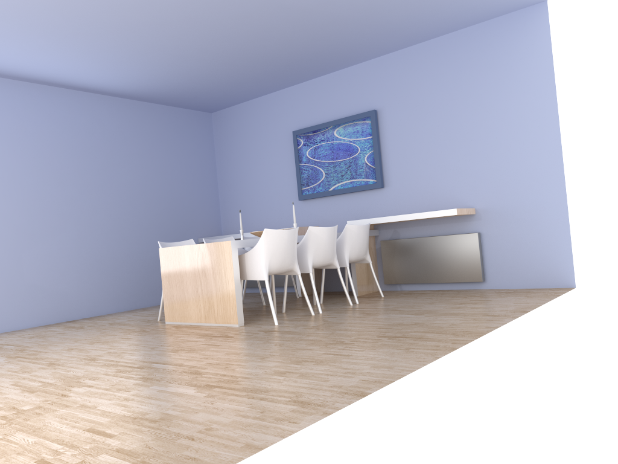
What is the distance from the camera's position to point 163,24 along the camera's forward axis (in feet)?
15.7

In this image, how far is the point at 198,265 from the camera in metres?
4.73

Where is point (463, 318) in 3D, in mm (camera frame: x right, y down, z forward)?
(1111, 622, 3842)

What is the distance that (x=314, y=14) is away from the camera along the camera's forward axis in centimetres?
485

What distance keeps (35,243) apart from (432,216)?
4.27 m

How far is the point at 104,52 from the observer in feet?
17.4

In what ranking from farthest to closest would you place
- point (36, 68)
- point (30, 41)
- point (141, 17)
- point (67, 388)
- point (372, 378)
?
1. point (36, 68)
2. point (30, 41)
3. point (141, 17)
4. point (67, 388)
5. point (372, 378)

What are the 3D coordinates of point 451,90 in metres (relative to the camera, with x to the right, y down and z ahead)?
(1.50, -1.49, 5.64)

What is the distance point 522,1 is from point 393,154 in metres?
1.98

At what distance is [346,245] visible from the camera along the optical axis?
5380mm

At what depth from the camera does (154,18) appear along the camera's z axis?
4637 mm

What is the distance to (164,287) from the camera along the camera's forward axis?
506 cm

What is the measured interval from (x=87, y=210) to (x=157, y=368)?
3868 millimetres

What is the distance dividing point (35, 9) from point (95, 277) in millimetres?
3141

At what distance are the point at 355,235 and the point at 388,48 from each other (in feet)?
7.12

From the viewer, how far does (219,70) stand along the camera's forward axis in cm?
613

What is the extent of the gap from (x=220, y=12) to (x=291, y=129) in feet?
8.30

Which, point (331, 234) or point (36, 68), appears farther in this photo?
point (36, 68)

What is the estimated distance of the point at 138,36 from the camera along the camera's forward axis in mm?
4989

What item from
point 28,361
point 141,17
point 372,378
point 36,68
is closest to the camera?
point 372,378

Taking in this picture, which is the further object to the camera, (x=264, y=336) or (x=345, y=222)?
(x=345, y=222)

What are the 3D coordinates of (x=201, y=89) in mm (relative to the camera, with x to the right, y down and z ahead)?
(-1357, -1808, 6778)
